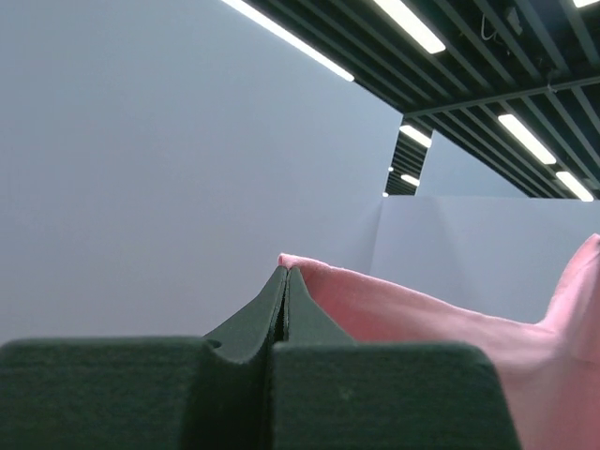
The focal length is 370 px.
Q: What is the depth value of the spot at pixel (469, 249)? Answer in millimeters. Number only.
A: 967
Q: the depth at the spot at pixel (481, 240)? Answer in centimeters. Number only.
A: 94.8
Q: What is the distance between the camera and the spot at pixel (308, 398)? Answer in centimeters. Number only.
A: 3.0
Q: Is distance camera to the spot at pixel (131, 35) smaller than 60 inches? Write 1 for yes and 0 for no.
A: 1
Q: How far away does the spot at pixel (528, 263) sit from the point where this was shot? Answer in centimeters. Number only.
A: 86.1
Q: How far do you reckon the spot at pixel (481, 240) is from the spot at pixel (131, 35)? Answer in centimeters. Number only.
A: 91.9
